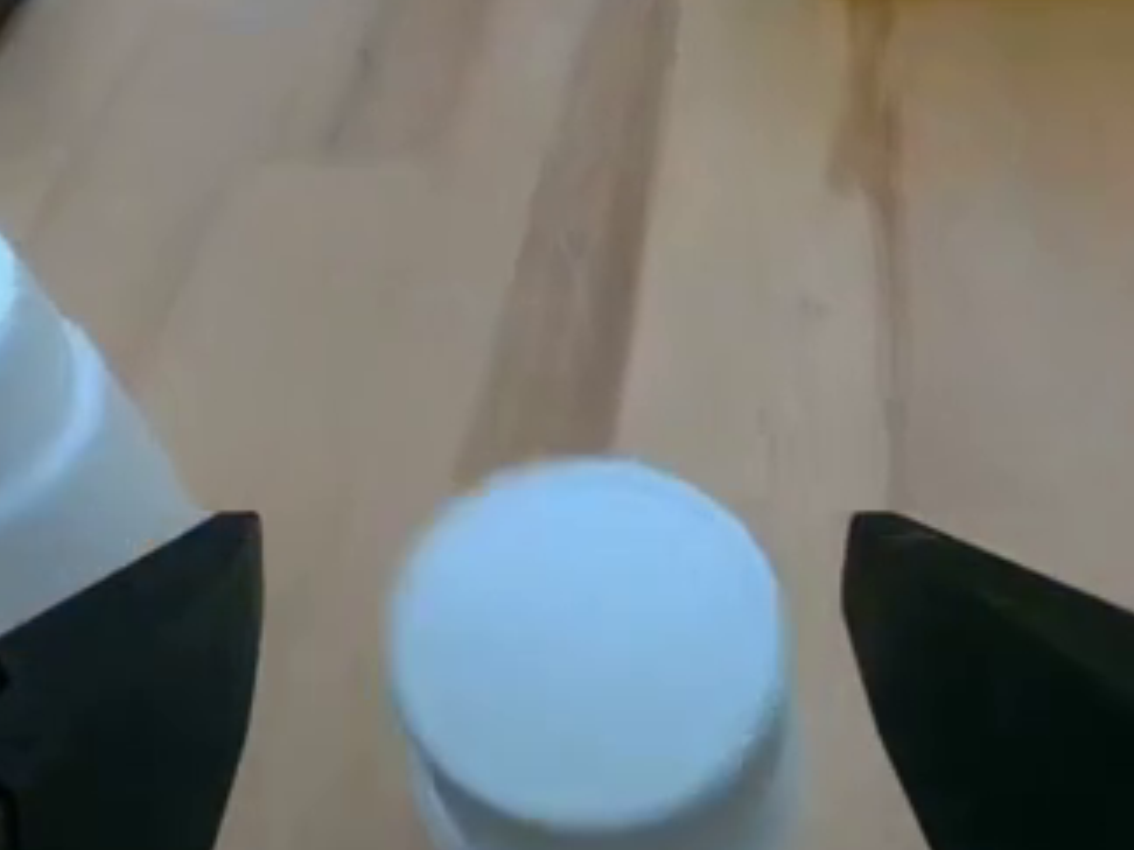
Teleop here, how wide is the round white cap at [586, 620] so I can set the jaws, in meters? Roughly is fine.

0.03 meters

